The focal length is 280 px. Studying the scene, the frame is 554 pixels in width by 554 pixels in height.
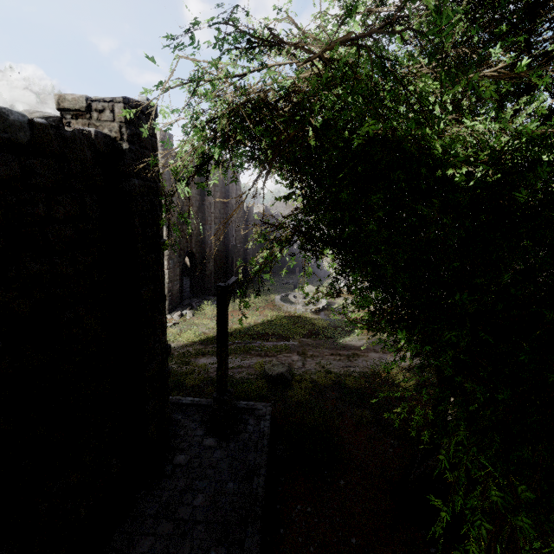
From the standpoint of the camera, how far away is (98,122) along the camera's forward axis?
534cm

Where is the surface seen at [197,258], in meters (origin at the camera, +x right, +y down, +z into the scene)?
(-6.73, -1.58, 23.53)

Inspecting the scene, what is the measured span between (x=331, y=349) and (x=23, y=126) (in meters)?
14.9

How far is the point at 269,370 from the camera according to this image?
13.2m

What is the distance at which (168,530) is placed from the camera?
20.2 ft

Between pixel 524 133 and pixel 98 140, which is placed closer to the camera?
pixel 524 133

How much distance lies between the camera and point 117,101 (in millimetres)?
5227

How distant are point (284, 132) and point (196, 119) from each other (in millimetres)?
1247

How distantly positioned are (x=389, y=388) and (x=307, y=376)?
3.65 metres

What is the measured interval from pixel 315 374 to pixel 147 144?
11.5 m

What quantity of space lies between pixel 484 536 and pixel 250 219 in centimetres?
3204

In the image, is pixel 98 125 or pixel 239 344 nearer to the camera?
pixel 98 125

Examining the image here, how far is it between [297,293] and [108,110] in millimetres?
18678

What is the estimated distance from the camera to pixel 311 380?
508 inches

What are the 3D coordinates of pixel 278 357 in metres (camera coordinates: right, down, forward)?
(0.07, 4.28, 14.63)

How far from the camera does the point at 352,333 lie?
57.7 feet

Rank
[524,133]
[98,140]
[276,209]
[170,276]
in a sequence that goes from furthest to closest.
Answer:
1. [276,209]
2. [170,276]
3. [98,140]
4. [524,133]

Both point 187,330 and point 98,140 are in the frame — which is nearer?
point 98,140

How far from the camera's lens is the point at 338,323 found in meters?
19.3

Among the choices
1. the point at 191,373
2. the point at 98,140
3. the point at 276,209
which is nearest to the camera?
the point at 98,140

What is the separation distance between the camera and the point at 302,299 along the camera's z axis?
22.5 m

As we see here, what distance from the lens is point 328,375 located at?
1327 centimetres

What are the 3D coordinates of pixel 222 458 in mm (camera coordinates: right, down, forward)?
(-1554, 5209, 7957)
